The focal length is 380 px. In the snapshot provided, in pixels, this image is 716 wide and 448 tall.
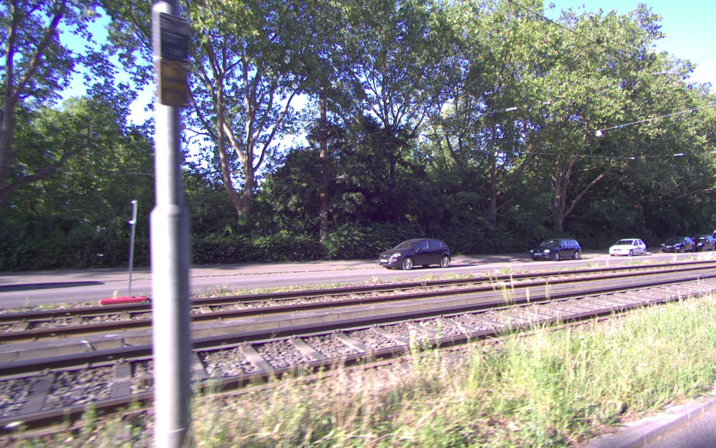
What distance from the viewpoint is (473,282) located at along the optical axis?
11.0 meters

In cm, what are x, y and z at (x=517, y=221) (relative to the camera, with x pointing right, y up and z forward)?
(1525, 23, 3639)

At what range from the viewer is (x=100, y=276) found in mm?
14166

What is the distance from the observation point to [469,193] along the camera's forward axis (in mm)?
27871

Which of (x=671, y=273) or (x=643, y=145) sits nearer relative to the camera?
(x=671, y=273)

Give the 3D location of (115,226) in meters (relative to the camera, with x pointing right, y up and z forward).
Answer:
(-11.04, -0.11, 17.57)

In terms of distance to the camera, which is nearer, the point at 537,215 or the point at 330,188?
the point at 330,188

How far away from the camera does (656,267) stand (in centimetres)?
1458

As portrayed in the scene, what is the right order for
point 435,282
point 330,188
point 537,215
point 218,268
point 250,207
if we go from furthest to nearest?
point 537,215 > point 330,188 > point 250,207 > point 218,268 > point 435,282

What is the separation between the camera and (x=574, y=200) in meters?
41.5

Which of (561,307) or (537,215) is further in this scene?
(537,215)

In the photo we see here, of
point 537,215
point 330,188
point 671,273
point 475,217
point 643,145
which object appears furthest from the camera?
point 643,145

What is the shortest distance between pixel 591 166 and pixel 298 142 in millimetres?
33385

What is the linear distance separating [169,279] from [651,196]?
6208cm

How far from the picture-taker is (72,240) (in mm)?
16533

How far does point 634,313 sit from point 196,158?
26.8 metres

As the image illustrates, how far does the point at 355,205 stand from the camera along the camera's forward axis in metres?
25.5

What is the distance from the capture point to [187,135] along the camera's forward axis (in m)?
23.7

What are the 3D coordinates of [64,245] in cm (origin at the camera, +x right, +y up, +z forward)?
(-1240, -87, 1632)

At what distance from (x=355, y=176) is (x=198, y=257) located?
9.30m

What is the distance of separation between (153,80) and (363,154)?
23849 mm

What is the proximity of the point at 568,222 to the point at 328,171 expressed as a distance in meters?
30.1

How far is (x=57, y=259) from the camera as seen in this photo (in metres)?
16.3
